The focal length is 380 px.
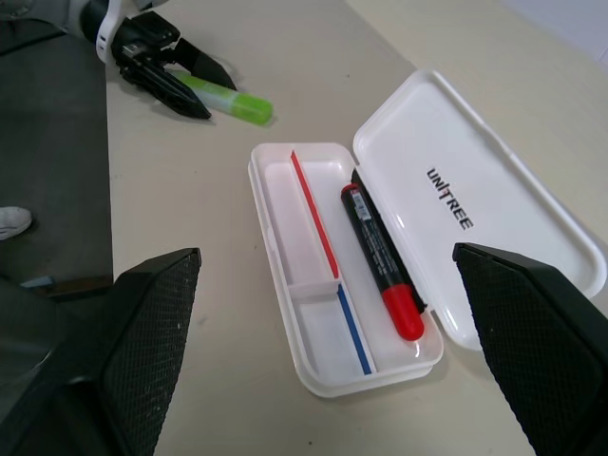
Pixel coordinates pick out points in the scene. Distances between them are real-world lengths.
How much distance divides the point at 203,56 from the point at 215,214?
18.9 centimetres

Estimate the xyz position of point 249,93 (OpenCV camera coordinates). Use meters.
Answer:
(-0.053, -0.141, 0.393)

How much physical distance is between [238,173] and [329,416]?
0.655 feet

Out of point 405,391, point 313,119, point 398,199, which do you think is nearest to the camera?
point 405,391

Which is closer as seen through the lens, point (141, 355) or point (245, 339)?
point (141, 355)

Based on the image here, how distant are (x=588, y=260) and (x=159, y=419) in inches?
8.04

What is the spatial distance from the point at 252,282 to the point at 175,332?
16.8 cm

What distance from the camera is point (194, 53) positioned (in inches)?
14.77

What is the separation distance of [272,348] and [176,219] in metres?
0.119

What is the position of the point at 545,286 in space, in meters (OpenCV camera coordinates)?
(0.046, 0.011, 0.070)

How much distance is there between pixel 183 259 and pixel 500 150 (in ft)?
0.690

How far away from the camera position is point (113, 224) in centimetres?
26.5

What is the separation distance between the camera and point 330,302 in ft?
0.805

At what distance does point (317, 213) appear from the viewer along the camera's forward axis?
28.6 cm

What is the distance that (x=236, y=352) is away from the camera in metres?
0.216

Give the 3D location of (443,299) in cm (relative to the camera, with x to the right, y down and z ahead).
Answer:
(9.4, 4.7, 24.5)

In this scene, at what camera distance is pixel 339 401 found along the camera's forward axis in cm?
20.7

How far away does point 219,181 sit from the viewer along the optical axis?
12.08 inches

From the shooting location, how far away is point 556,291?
0.069 m

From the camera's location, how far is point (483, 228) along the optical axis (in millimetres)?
230

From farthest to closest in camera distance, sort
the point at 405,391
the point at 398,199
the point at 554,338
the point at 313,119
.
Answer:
the point at 313,119, the point at 398,199, the point at 405,391, the point at 554,338
